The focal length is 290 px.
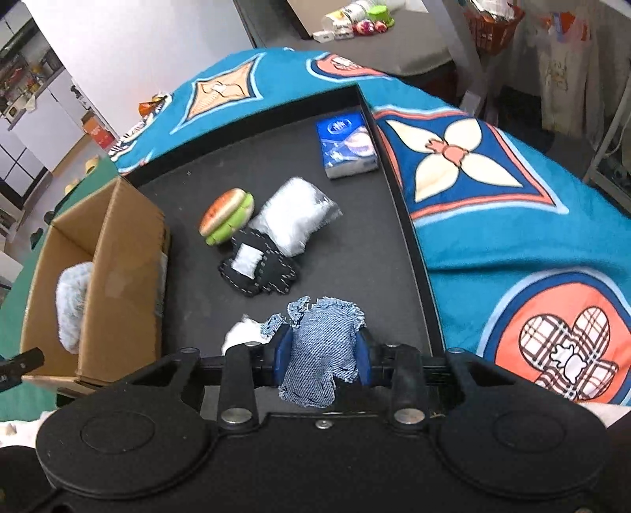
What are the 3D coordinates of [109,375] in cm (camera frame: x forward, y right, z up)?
(16.9, -16.6, -8.9)

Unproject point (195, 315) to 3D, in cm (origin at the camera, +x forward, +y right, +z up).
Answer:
(25.8, -12.3, -5.3)

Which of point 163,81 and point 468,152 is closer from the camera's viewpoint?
point 468,152

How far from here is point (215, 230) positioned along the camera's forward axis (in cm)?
25.9

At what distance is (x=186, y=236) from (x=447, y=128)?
1.040 ft

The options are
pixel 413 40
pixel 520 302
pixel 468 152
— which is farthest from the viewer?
pixel 413 40

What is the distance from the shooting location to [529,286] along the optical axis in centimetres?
20.0

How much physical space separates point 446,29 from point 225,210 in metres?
0.439

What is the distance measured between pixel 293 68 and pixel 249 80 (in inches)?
3.44

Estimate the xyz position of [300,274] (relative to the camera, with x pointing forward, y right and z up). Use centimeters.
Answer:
(25.2, -2.0, -1.3)

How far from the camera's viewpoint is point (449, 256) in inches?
8.88

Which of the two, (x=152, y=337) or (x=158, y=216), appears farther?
(x=158, y=216)

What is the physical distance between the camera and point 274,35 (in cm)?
58.8

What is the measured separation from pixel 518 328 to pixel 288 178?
0.864 feet

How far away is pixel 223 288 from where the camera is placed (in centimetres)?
26.4

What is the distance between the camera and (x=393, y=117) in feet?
0.985

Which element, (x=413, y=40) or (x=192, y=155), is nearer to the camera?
(x=192, y=155)

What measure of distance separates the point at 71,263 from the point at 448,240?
436mm

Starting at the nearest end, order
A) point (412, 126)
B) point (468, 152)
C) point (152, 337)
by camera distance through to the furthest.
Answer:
point (152, 337) → point (468, 152) → point (412, 126)

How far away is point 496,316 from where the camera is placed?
20.1 cm

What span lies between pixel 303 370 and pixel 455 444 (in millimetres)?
92

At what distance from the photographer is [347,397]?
18.7 centimetres

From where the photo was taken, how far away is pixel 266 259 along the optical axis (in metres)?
0.243
